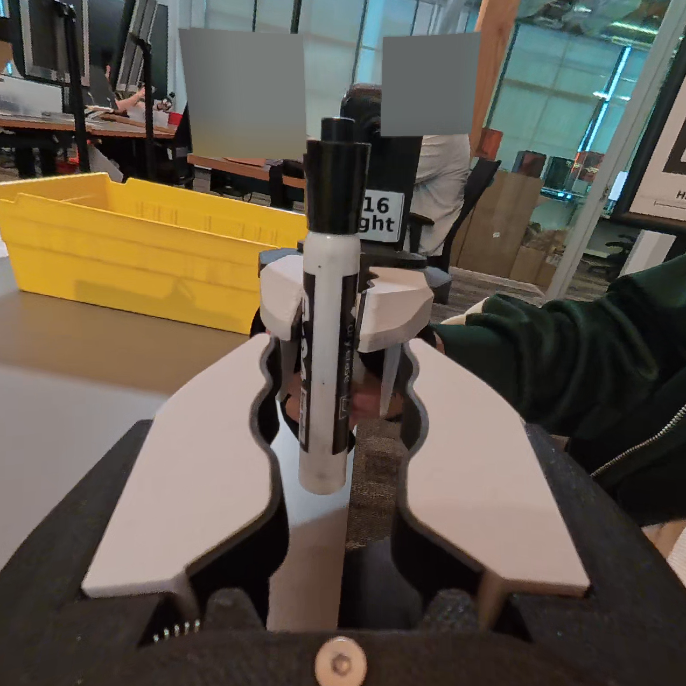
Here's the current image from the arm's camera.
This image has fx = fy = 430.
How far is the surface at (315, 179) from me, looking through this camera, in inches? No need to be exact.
5
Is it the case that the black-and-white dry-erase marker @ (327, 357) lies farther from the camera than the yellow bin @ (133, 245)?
no
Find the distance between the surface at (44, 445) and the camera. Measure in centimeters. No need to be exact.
27
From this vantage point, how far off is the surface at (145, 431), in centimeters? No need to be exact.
9
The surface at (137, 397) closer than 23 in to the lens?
yes
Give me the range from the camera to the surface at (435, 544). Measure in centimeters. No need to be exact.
7
